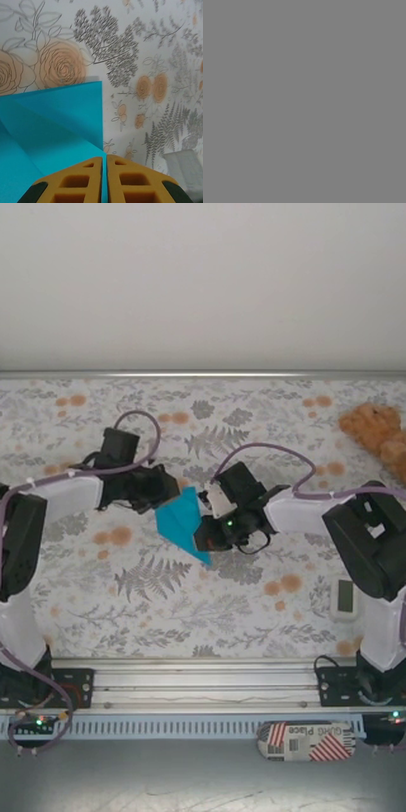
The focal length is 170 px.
Between the spot at pixel <125, 181> and the paper @ <52, 127>, which is at greater depth?
A. the paper @ <52, 127>
B. the spot at pixel <125, 181>
Answer: A.
Straight-line distance, the spot at pixel <125, 181> to the paper @ <52, 127>?
A. 6cm
B. 3cm
Answer: A.
What's the depth of the spot at pixel <74, 158> in this frame?
A. 12cm
B. 8cm
C. 18cm
D. 26cm
Answer: A.
